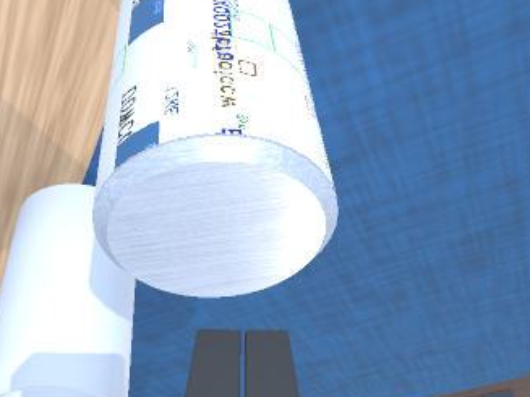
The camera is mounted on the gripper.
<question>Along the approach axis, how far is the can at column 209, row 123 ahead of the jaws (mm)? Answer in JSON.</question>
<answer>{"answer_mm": 32}</answer>
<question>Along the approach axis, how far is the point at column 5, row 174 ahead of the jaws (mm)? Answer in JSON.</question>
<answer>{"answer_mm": 158}</answer>
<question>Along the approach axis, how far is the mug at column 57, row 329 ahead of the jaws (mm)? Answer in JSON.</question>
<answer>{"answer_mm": 77}</answer>
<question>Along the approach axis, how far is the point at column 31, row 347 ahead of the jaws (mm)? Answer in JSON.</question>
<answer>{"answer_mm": 68}</answer>
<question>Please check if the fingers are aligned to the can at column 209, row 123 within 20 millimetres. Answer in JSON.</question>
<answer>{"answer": false}</answer>
